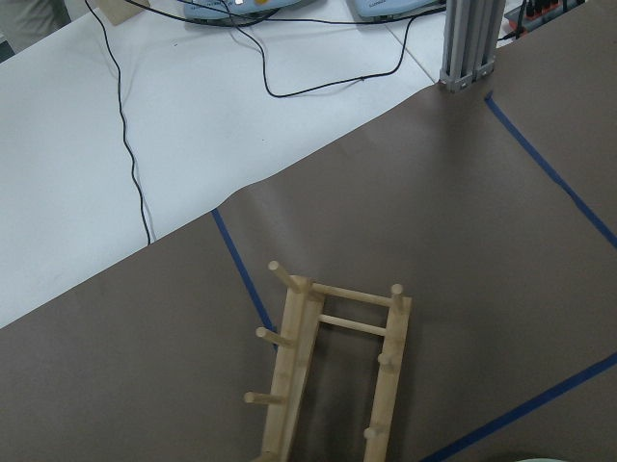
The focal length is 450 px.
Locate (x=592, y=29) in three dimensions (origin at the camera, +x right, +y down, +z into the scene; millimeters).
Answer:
(384, -276, 602)

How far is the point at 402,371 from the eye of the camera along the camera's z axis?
0.502 m

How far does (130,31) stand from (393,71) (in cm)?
58.6

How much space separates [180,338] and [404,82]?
0.547 m

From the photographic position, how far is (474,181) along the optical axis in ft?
1.848

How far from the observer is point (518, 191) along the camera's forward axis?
0.547 meters

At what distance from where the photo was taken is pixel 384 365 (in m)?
0.428

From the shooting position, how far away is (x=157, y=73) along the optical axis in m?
0.899

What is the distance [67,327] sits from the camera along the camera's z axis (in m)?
0.614

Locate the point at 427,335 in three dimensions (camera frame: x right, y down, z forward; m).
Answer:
(0.136, 0.117, 0.510)

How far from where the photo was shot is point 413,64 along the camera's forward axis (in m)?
0.775

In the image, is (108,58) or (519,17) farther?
(108,58)

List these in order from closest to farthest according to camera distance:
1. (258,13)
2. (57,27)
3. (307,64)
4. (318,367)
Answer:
(318,367), (307,64), (258,13), (57,27)

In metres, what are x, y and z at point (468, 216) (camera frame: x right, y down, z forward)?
(0.196, -0.021, 0.550)

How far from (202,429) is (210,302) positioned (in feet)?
0.498

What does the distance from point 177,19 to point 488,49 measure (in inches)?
26.30

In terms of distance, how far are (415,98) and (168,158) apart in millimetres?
449

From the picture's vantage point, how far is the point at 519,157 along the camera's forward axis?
1.843ft

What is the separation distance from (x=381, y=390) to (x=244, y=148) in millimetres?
502

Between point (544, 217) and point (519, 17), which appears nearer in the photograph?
point (544, 217)

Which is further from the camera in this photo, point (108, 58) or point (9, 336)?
point (108, 58)

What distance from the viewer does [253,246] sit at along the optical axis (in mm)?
597

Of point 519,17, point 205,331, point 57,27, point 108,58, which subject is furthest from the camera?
point 57,27
